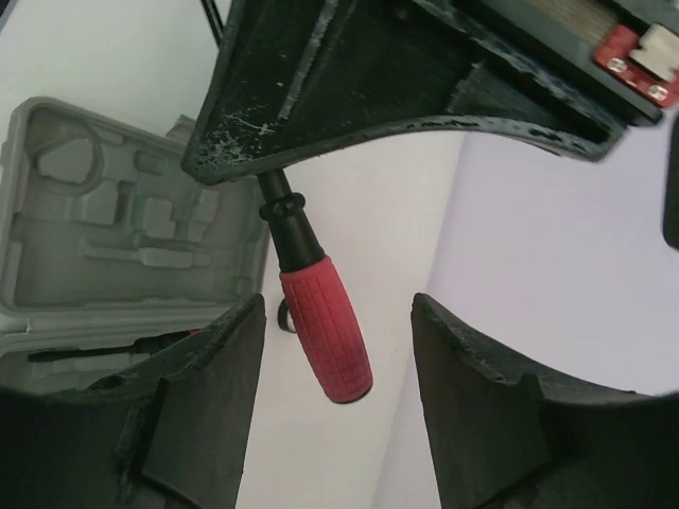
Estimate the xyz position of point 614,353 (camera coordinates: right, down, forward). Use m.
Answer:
(0.410, 0.150, 0.619)

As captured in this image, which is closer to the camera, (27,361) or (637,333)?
(27,361)

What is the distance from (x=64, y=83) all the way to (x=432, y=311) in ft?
0.85

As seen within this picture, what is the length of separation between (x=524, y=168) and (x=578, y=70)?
0.77 metres

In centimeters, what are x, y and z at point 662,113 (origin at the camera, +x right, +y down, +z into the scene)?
(6.8, -3.0, 8.7)

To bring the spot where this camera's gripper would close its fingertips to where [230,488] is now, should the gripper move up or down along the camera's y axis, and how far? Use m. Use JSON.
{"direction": "down", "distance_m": 0.041}

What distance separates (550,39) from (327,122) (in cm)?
5.7

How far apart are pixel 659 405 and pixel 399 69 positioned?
0.09 meters

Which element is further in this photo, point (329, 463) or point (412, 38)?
point (329, 463)

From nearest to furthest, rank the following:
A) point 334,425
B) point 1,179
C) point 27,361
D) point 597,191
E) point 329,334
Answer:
point 329,334, point 1,179, point 27,361, point 334,425, point 597,191

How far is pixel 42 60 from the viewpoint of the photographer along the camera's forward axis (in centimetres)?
23.5

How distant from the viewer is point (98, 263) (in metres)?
0.27

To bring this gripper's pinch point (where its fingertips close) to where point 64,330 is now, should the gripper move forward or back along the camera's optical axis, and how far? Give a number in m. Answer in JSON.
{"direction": "forward", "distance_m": 0.093}

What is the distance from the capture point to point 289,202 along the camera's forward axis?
13.6cm

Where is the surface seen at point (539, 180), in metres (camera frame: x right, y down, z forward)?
(0.365, -0.136, 0.766)

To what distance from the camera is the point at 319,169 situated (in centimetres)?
46.7

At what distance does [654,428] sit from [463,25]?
0.09m

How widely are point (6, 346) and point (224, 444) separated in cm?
19.4

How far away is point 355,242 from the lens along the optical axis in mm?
554

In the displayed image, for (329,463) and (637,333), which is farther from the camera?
(637,333)

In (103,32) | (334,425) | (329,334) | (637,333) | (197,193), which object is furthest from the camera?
(637,333)

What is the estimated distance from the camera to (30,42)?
0.23 m

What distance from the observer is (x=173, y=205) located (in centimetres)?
30.5

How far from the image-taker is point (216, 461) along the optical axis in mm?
90

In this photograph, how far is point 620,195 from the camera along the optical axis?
0.69 m

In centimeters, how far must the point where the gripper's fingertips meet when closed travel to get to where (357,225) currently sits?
40.5

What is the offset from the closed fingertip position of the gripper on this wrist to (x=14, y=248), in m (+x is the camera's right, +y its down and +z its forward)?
(-0.173, -0.020, 0.069)
